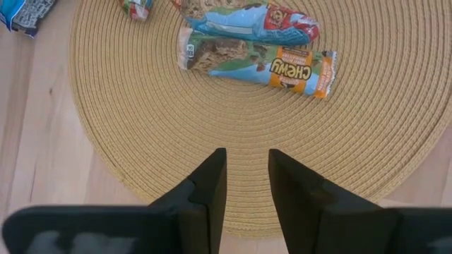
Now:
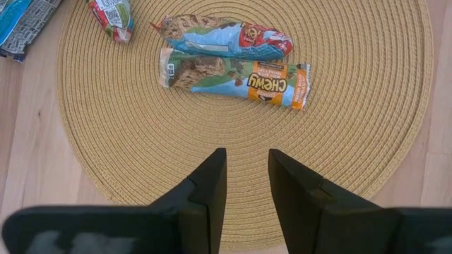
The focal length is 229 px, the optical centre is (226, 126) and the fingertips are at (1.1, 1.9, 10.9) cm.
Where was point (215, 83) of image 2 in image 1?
[235, 67]
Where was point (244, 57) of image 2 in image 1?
[268, 41]
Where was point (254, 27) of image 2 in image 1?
[280, 10]
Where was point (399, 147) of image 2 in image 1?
[424, 142]
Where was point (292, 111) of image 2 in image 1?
[313, 100]
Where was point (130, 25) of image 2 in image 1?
[148, 2]
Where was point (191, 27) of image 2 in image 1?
[214, 6]
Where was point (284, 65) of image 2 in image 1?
[309, 51]
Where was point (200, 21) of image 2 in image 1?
[223, 1]
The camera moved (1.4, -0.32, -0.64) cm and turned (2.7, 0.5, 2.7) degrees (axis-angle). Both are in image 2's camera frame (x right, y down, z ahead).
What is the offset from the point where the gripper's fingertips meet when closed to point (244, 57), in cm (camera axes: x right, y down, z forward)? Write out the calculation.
In image 1: (268, 41)
Lens distortion: small
Corrected for the turn = (268, 41) rotated by (-2.7, -0.5, -2.7) degrees = (262, 51)
Parallax in x = 262 - 244 = 18 px
Pixels from centre = 262 - 226 = 36 px
Depth = (focal length * move right - pixels from centre * move ahead) / parallax = (229 * 1.4 - 36 * (-0.64)) / 18 = (320.6 - (-23.04)) / 18 = 343.64 / 18 = 19.1 cm
Right of the camera = (x - centre x) * depth / focal length = (244 - 226) * 19.1 / 229 = 1.5 cm
Down from the camera = (y - centre y) * depth / focal length = (57 - 126) * 19.1 / 229 = -5.8 cm
Offset = (right, down, depth) - fingertips = (1.5, -5.8, 19.1) - (1.1, 1.9, 10.9) = (0.4, -7.7, 8.2) cm
Between the fingers? no
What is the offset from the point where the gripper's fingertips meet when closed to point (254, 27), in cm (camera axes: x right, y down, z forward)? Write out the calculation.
In image 1: (280, 10)
Lens distortion: small
Corrected for the turn = (280, 10) rotated by (-2.7, -0.5, -2.7) degrees = (272, 21)
Parallax in x = 272 - 254 = 18 px
Pixels from centre = 272 - 226 = 46 px
Depth = (focal length * move right - pixels from centre * move ahead) / parallax = (229 * 1.4 - 46 * (-0.64)) / 18 = (320.6 - (-29.44)) / 18 = 350.04 / 18 = 19.4 cm
Right of the camera = (x - centre x) * depth / focal length = (254 - 226) * 19.4 / 229 = 2.4 cm
Down from the camera = (y - centre y) * depth / focal length = (27 - 126) * 19.4 / 229 = -8.4 cm
Offset = (right, down, depth) - fingertips = (2.4, -8.4, 19.4) - (1.1, 1.9, 10.9) = (1.3, -10.3, 8.5) cm
Between the fingers? no
